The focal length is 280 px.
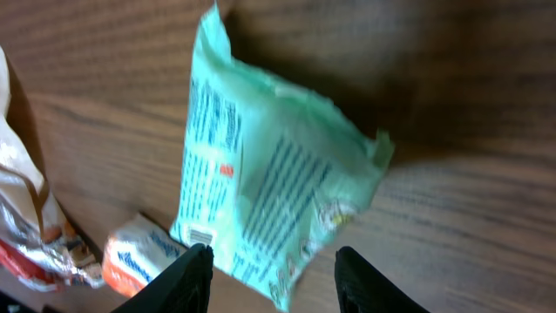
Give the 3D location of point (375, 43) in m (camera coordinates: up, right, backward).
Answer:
(0.035, 0.030, -0.087)

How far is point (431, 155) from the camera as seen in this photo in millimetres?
96

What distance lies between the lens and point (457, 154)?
93mm

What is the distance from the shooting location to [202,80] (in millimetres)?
98

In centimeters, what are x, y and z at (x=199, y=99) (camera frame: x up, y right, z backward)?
(2.1, -2.9, -10.2)

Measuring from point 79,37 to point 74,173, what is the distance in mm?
108

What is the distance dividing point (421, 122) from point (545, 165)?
3.7 cm

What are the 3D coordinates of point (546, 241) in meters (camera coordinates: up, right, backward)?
(-0.029, 0.090, -0.095)

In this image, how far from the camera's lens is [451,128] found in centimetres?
9.0

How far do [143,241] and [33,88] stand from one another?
0.115 m

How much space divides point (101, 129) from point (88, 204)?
0.283 feet

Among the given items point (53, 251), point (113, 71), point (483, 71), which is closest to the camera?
point (483, 71)

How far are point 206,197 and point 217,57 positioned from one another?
0.059m

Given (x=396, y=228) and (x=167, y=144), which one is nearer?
(x=396, y=228)

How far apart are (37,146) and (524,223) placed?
0.282 meters

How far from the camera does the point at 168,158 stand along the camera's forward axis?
0.151 meters

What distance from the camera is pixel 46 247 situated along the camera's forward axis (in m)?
0.225

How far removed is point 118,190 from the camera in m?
0.187

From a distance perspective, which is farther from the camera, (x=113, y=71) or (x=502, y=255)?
(x=113, y=71)

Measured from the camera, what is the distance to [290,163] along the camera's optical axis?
9.3 cm

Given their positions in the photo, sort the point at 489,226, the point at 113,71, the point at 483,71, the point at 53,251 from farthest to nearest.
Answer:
the point at 53,251 > the point at 113,71 > the point at 489,226 > the point at 483,71

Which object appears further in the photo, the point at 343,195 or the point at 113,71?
the point at 113,71

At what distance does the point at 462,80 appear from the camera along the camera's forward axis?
82 millimetres
